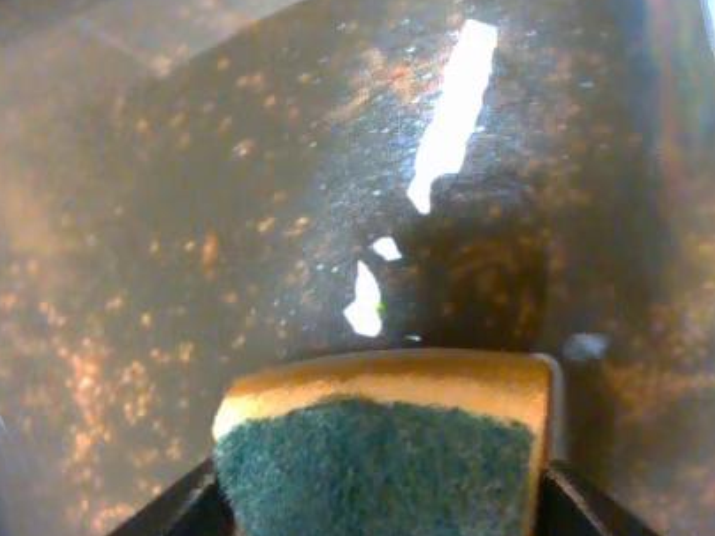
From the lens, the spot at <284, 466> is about 0.09 metres away.
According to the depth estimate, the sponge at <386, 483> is 0.08 metres from the camera.
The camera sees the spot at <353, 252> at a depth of 0.11 metres.
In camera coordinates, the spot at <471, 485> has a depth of 0.08 metres.
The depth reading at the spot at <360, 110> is 0.11 metres.
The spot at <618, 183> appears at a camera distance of 0.10 metres.
